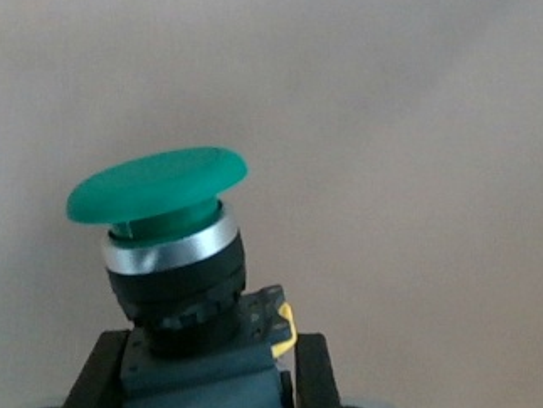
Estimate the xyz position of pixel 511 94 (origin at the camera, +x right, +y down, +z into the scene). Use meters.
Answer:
(0.105, -0.048, 0.282)

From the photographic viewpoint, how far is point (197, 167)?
0.14 m

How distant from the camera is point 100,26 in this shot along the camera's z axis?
25.0 centimetres

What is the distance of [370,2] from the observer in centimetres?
26.0

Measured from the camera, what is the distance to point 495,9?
0.27 m

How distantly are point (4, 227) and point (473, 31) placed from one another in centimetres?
21.5

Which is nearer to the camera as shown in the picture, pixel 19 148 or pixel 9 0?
pixel 9 0

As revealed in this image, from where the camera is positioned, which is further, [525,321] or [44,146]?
[525,321]

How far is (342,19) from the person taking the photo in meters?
0.26

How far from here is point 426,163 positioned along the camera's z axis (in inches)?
11.36

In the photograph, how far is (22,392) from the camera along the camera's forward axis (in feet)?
0.99

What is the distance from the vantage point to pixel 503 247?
0.31 meters

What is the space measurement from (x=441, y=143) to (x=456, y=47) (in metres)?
0.04

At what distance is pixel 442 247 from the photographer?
0.997 ft

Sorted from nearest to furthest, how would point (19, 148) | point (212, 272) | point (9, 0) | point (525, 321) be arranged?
point (212, 272)
point (9, 0)
point (19, 148)
point (525, 321)

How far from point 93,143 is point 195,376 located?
0.15m

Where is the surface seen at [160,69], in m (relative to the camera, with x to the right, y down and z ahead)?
(-0.045, -0.055, 0.259)

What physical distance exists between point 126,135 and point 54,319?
0.297 ft

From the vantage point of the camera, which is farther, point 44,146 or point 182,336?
point 44,146

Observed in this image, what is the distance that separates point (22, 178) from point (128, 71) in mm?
63

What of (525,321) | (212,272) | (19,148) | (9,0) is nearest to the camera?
(212,272)

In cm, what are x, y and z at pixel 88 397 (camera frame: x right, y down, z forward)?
(-3.6, 3.8, 13.2)

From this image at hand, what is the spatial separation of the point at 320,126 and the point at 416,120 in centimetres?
4.2
